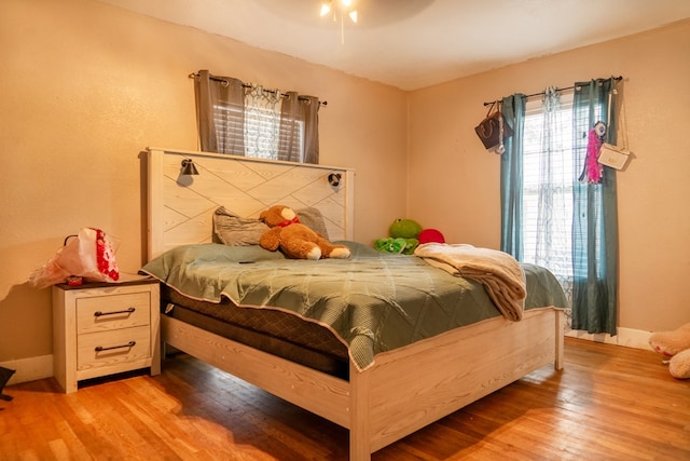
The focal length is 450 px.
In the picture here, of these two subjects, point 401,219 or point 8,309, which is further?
point 401,219

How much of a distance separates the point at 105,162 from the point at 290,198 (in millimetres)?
1400

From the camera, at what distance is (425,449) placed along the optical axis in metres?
1.86

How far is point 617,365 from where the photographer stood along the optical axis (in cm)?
299

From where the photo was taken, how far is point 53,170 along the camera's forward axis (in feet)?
9.01

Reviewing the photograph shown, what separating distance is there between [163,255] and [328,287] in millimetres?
1600

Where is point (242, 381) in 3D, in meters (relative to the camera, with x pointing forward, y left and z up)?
(2.65, 0.61, -0.89)

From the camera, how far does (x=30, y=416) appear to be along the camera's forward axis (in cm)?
217

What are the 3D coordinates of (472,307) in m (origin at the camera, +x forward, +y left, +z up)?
(2.11, -0.60, -0.36)

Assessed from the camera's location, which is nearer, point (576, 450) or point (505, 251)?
point (576, 450)

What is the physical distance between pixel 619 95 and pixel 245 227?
3.06 meters

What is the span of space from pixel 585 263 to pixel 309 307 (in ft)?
9.11

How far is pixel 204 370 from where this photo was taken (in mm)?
2854

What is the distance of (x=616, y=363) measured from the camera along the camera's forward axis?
304 centimetres

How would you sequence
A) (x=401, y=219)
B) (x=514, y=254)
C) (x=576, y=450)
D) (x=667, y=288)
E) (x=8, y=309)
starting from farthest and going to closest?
(x=401, y=219)
(x=514, y=254)
(x=667, y=288)
(x=8, y=309)
(x=576, y=450)

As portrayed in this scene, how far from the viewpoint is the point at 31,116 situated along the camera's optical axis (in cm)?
268

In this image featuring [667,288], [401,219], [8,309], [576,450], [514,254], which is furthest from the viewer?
[401,219]

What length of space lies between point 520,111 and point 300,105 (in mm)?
1970

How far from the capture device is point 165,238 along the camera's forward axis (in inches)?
121

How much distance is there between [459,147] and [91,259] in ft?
11.3

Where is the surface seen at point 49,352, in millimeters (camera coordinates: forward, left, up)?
(2764, 1821, -749)

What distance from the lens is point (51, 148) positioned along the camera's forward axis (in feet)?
8.98

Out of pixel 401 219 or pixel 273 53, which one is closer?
pixel 273 53
